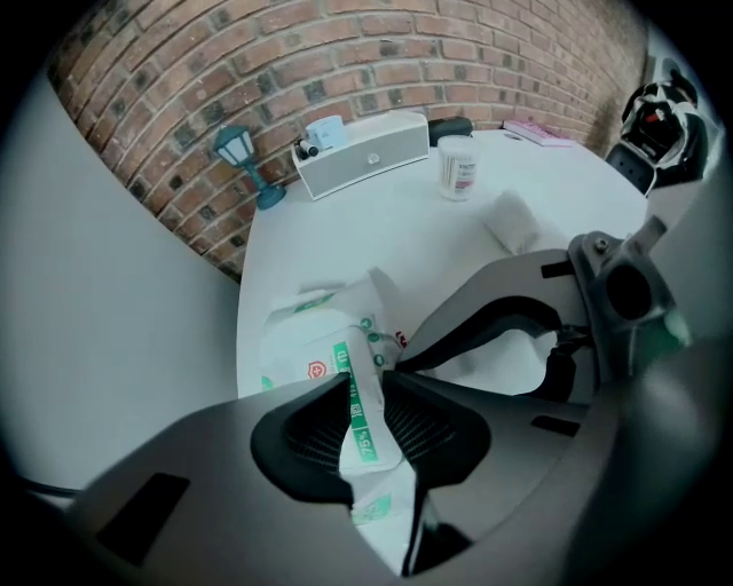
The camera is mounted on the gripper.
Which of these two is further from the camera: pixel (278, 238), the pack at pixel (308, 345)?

pixel (278, 238)

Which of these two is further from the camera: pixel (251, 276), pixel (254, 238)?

pixel (254, 238)

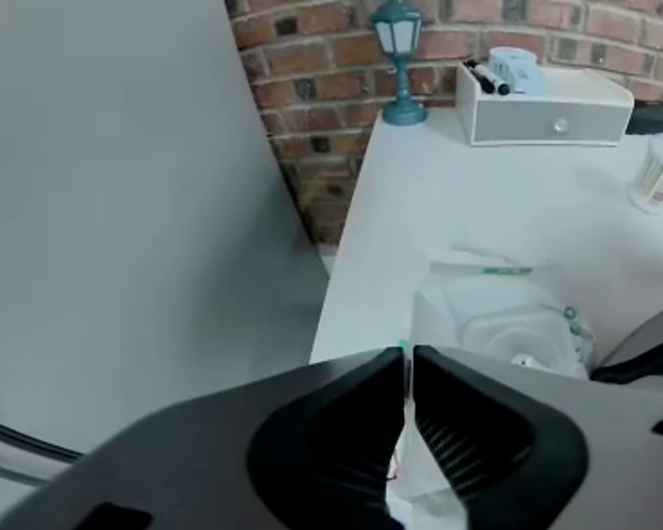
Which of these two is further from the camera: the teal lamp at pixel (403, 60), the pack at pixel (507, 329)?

the teal lamp

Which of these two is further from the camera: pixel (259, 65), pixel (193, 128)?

pixel (259, 65)

